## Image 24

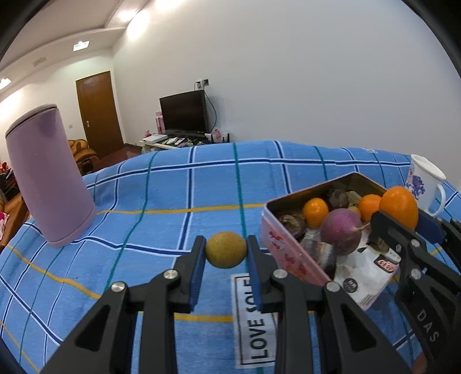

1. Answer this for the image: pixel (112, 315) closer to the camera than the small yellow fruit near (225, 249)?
yes
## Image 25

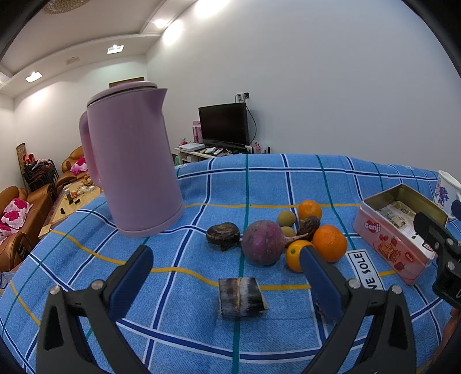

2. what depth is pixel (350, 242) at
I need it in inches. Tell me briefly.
7.9 inches from the camera.
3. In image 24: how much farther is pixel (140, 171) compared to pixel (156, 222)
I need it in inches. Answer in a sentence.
It's 2.2 inches deeper.
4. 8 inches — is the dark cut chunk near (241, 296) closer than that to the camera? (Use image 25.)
yes
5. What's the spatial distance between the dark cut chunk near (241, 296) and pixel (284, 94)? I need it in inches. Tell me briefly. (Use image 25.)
64.1 inches
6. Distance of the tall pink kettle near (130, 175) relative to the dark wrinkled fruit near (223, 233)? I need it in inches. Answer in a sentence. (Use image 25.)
I get 5.9 inches.
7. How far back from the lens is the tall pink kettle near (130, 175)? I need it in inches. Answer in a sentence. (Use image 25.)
The depth is 8.6 inches.
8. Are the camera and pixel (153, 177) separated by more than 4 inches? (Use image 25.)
yes
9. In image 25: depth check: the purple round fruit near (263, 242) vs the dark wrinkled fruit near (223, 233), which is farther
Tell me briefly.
Farther: the dark wrinkled fruit
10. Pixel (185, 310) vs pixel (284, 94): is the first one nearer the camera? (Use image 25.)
yes
